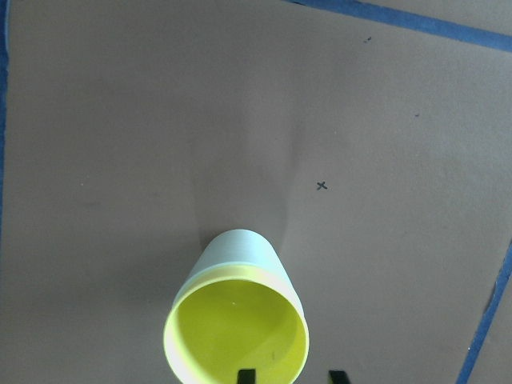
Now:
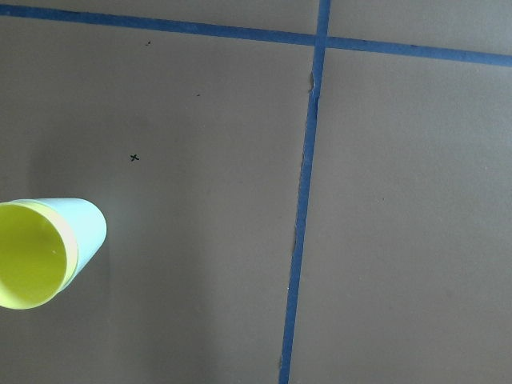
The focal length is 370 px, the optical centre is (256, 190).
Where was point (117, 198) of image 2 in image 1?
[292, 232]
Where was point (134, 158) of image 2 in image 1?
[321, 186]
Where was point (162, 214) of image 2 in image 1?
[343, 256]
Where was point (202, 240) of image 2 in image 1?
[384, 289]
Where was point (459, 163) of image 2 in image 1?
out of view
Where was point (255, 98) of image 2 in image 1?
[487, 126]
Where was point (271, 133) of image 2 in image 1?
[496, 171]
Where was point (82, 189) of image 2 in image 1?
[251, 217]
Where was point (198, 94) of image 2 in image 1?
[418, 114]
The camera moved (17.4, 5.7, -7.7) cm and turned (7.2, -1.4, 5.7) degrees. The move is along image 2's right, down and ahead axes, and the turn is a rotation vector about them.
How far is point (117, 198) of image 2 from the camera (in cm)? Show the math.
In image 1: (292, 232)
Lens distortion: small
With the camera's turn undone = (292, 232) rotated by (-7.2, 1.4, -5.7) degrees = (308, 276)
Disparity in x = 308 - 117 = 191 px
Pixels from centre = 308 - 256 = 52 px
Depth = (focal length * move right - pixels from centre * move ahead) / disparity = (370 * 17.4 - 52 * (-7.7)) / 191 = (6438 - (-400.4)) / 191 = 6838.4 / 191 = 35.8 cm
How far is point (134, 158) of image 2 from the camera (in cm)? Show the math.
In image 1: (321, 186)
Lens distortion: small
With the camera's turn undone = (321, 186) rotated by (-7.2, 1.4, -5.7) degrees = (332, 226)
Disparity in x = 332 - 134 = 198 px
Pixels from centre = 332 - 256 = 76 px
Depth = (focal length * move right - pixels from centre * move ahead) / disparity = (370 * 17.4 - 76 * (-7.7)) / 198 = (6438 - (-585.2)) / 198 = 7023.2 / 198 = 35.5 cm
